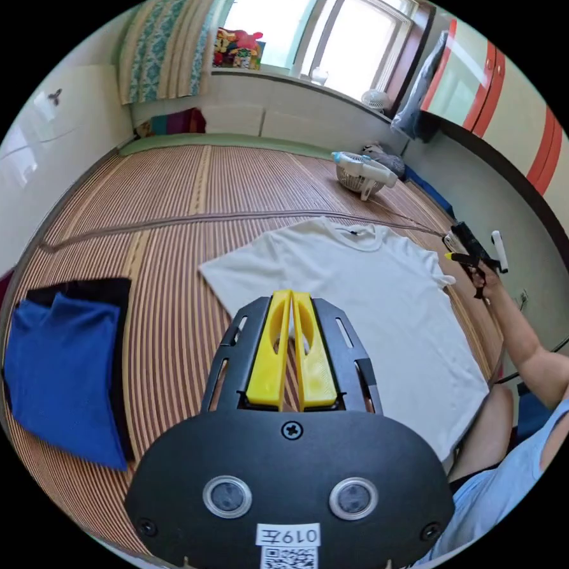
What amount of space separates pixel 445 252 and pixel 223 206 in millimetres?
985

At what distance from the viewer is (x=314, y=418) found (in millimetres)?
47

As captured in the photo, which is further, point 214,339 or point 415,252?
point 415,252

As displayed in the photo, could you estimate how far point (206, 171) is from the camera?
1.871 feet

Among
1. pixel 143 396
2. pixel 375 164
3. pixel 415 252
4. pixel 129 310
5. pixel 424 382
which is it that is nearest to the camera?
pixel 143 396

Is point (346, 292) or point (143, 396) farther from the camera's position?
point (346, 292)

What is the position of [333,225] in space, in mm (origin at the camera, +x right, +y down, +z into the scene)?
(132, -161, 463)

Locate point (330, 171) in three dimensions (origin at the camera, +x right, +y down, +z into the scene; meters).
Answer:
(0.257, -0.642, 0.888)

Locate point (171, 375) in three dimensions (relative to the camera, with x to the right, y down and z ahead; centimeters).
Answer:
(-16.2, 12.8, 20.6)

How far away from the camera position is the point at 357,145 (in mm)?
1291

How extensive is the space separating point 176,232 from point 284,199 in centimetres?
34.3

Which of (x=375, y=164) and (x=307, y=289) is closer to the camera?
(x=307, y=289)

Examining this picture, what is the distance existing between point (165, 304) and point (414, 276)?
2.064ft

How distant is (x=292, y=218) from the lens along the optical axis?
0.48m

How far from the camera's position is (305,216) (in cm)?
50.1

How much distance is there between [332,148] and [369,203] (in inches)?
38.89

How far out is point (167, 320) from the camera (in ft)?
0.83

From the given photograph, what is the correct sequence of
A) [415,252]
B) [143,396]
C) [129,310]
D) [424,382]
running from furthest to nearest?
[415,252]
[424,382]
[129,310]
[143,396]

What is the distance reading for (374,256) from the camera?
0.45 metres

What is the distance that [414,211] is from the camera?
862 millimetres

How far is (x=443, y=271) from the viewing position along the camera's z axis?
1.808ft

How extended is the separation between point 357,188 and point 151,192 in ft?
2.80

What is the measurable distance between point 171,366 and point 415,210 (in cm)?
129.7
